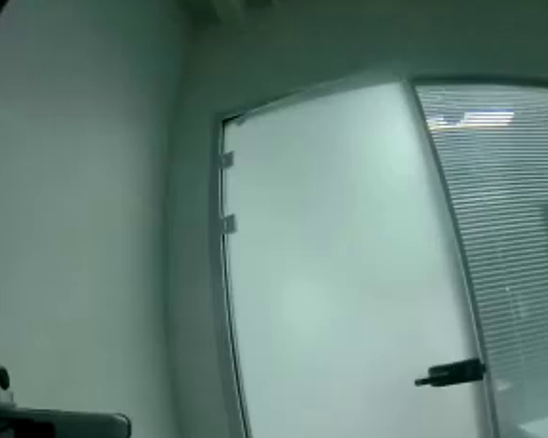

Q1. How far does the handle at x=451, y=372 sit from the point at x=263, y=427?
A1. Looks like 711 mm.

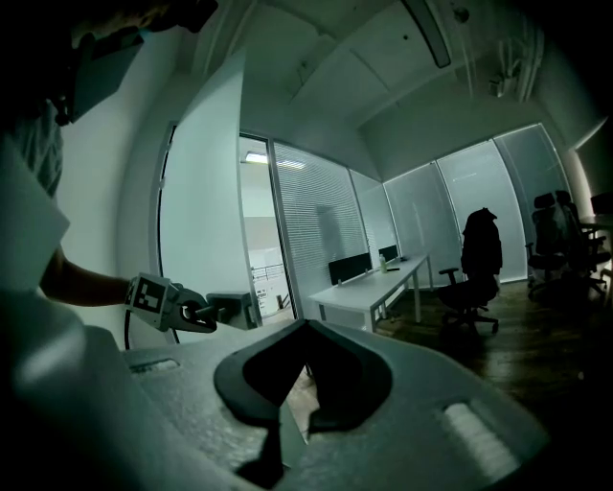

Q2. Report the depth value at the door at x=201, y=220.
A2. I'd say 833 mm.

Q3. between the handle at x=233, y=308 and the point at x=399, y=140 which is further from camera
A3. The point at x=399, y=140 is further away.

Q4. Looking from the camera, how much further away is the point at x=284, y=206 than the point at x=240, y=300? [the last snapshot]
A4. Estimated 983 mm.

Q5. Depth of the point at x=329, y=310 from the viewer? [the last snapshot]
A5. Somewhere near 1272 mm.

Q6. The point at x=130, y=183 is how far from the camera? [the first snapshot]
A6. Approximately 1239 mm.

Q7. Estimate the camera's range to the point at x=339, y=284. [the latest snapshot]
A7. 1421 mm.

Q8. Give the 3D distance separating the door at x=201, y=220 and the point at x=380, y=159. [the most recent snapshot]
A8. 3357 mm

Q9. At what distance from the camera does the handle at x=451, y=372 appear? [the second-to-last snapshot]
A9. Somewhere near 644 mm.

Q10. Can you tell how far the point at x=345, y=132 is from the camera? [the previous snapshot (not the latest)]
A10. Depth: 1289 mm.

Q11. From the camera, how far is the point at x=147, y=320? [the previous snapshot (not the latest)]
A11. Approximately 1087 mm.

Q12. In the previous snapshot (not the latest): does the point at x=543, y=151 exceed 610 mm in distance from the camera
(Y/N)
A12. Y.

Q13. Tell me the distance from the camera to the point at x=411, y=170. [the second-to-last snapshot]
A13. It's 1116 mm away.

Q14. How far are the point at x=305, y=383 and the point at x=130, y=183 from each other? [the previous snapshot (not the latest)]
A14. It's about 1051 mm.

